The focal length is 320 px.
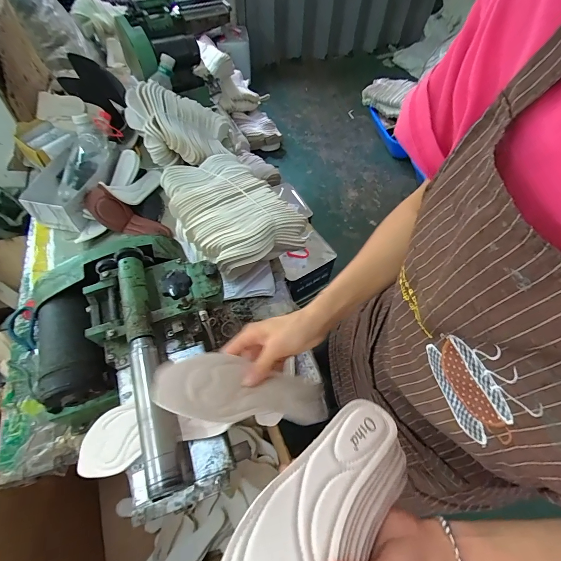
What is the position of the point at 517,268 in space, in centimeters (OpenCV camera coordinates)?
(13.0, -0.7, 17.4)

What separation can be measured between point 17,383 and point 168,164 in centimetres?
64.6

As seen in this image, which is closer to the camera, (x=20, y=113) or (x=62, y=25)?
(x=20, y=113)

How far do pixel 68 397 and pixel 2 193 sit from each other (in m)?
1.061

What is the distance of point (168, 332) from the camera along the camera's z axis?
458mm

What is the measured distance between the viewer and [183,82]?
3.668 feet

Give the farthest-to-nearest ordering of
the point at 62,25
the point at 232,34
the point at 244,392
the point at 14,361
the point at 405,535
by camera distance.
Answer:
the point at 232,34
the point at 62,25
the point at 14,361
the point at 244,392
the point at 405,535

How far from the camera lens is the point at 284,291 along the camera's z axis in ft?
2.509

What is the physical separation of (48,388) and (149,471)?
0.751ft

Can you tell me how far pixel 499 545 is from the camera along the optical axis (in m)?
0.253

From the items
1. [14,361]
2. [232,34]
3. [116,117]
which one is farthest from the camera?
[232,34]

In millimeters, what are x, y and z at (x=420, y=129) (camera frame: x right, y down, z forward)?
(127, -137, 287)

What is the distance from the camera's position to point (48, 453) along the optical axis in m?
0.578

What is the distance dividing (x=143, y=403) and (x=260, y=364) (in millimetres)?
147

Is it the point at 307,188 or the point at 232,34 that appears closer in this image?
the point at 307,188

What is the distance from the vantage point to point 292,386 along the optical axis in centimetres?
39.8

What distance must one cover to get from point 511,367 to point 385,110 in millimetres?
2237

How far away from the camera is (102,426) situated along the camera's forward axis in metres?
0.413

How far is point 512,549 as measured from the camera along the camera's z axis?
0.815ft

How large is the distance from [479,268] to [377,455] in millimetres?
182

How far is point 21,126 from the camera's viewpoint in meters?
0.979

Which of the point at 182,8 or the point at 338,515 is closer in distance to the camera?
the point at 338,515

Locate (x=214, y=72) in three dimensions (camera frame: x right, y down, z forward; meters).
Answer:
(-0.384, -1.215, 1.854)
